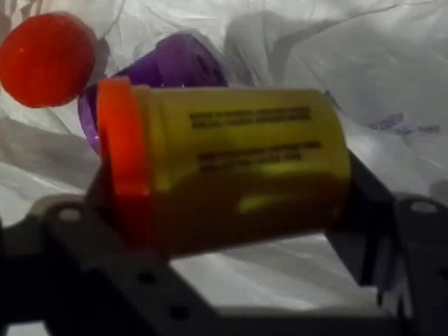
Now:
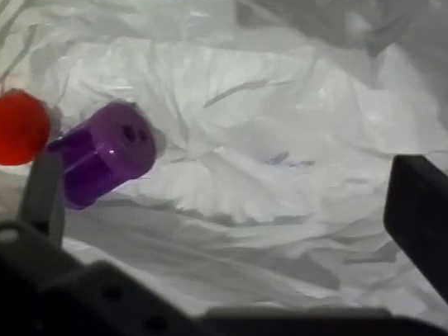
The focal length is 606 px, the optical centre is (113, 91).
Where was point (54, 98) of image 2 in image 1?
[105, 26]
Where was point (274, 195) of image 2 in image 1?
hidden
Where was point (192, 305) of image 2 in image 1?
[275, 305]
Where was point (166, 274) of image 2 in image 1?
[242, 261]
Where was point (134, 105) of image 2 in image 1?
[208, 40]
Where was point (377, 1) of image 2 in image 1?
out of view
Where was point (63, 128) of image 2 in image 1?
[108, 70]
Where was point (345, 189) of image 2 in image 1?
out of view
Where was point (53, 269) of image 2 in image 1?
on the gripper
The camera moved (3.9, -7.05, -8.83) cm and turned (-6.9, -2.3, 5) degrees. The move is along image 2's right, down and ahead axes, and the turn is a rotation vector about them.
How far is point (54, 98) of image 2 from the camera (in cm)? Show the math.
Same point in image 1: (105, 26)
Lens distortion: small
With the camera's turn undone = (105, 26) rotated by (6.9, 2.3, -5) degrees = (120, -49)
Disparity in y = -49 - 98 = -147 px
Pixels from centre = -49 - 91 = -140 px
Depth = (focal length × move down - pixels from centre × move ahead) / disparity = (606 × (-7.05) - (-140) × (-8.83)) / (-147) = (-4272.3 - 1236.2) / (-147) = -5508.5 / (-147) = 37.5 cm
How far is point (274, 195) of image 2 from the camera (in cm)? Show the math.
Same point in image 1: hidden, so can't triangulate
Depth by eye ≈ 37.8 cm
